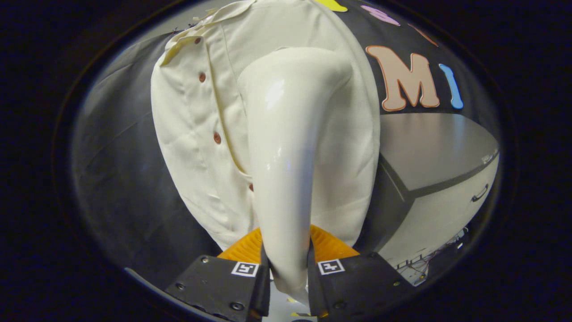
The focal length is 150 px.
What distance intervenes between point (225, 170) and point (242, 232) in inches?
5.65

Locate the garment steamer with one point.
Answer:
[286,152]

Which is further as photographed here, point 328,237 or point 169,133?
point 169,133

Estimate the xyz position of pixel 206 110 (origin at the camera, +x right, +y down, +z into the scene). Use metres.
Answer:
(-0.106, -0.082, 0.150)

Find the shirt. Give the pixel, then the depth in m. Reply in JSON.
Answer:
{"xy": [192, 134], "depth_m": 0.174}

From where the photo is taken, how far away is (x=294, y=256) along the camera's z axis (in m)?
0.083

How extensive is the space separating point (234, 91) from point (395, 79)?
20.16 inches

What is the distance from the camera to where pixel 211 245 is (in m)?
0.461

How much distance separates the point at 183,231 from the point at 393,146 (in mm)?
659

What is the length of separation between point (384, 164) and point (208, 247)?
665 mm

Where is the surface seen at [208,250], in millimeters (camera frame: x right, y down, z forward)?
(-343, 403, 445)

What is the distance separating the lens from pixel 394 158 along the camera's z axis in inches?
5.34

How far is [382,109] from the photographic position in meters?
0.386

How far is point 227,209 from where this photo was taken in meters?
0.219

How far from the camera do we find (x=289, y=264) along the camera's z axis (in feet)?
0.272

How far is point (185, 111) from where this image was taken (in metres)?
0.162

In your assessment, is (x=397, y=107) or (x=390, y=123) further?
(x=397, y=107)

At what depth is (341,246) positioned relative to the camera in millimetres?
90

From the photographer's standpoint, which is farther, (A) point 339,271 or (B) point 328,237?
(B) point 328,237
